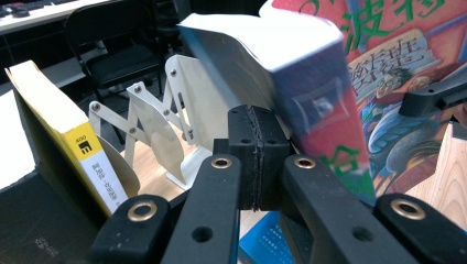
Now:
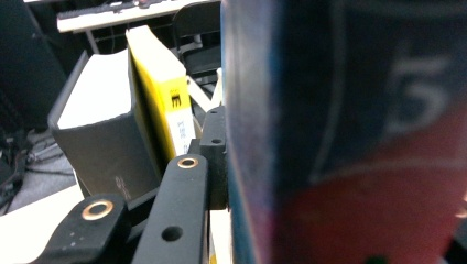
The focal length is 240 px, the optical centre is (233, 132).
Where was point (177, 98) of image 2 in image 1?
[86, 145]
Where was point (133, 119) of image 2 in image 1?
[41, 177]
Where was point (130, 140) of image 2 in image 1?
[43, 198]
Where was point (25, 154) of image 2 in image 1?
out of view
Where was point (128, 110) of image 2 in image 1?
[32, 169]
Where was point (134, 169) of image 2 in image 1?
[56, 224]
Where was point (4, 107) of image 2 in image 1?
out of view
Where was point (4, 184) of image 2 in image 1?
out of view
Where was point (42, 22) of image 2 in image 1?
out of view
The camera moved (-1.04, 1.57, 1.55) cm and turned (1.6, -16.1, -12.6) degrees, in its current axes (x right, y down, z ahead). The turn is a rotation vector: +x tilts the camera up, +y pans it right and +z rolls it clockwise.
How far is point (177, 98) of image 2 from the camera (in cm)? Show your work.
In image 1: (86, 145)
Lens distortion: small
Corrected for the turn = (86, 145) rotated by (-1.6, 16.1, 12.6) degrees = (166, 128)
Shift in y = 128 - 98 = 30 px
Pixels from centre = 128 - 132 = -4 px
Depth = (focal length * move down - pixels from centre * move ahead) / shift = (240 * 1.57 - (-4) * 1.55) / 30 = (376.8 - (-6.2)) / 30 = 383 / 30 = 12.8 cm
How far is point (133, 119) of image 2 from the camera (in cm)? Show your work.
In image 1: (41, 177)
Lens distortion: small
Corrected for the turn = (41, 177) rotated by (-1.6, 16.1, 12.6) degrees = (128, 147)
Shift in y = 147 - 119 = 28 px
Pixels from centre = 147 - 132 = 15 px
Depth = (focal length * move down - pixels from centre * move ahead) / shift = (240 * 1.57 - 15 * 1.55) / 28 = (376.8 - 23.25) / 28 = 353.55 / 28 = 12.6 cm
